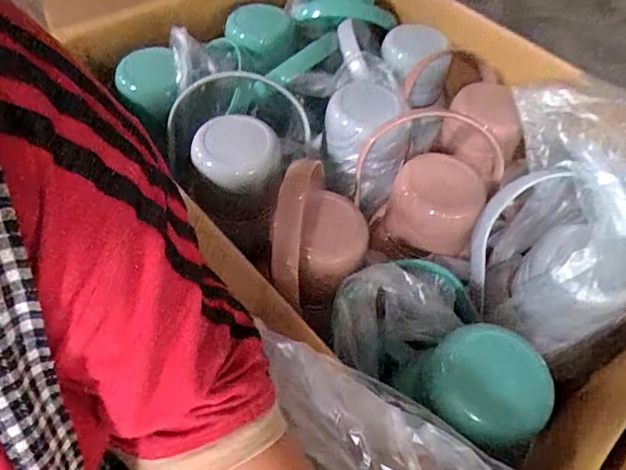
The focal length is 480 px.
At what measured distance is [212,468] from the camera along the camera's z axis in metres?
0.27

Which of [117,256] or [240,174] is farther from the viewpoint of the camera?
[240,174]

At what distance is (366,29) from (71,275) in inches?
25.49

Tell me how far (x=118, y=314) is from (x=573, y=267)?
0.40 metres

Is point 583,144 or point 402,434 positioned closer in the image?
point 402,434

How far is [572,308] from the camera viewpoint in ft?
1.49

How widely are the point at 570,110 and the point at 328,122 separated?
26.6 cm

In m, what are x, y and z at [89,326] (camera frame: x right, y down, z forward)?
(-0.094, 0.039, 0.204)

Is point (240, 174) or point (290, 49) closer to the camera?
point (240, 174)

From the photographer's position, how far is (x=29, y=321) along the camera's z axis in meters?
0.18

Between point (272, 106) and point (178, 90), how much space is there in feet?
0.39

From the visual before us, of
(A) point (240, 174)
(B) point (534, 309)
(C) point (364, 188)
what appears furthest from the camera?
(C) point (364, 188)

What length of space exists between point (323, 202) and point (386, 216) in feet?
0.35

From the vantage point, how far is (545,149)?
1.701ft

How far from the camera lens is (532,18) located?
1.20 metres

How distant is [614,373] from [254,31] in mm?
582

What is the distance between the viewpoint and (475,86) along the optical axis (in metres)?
0.59

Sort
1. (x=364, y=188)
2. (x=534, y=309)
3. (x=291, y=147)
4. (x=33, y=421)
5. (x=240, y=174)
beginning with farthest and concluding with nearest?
(x=291, y=147) → (x=364, y=188) → (x=240, y=174) → (x=534, y=309) → (x=33, y=421)

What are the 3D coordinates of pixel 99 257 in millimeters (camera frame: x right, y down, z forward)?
(-85, 9, 193)

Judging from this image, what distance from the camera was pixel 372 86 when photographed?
24.90 inches

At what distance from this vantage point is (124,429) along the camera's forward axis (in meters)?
0.25

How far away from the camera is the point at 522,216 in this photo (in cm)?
56.5

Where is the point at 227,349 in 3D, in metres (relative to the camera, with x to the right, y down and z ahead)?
(-0.053, 0.070, 0.298)
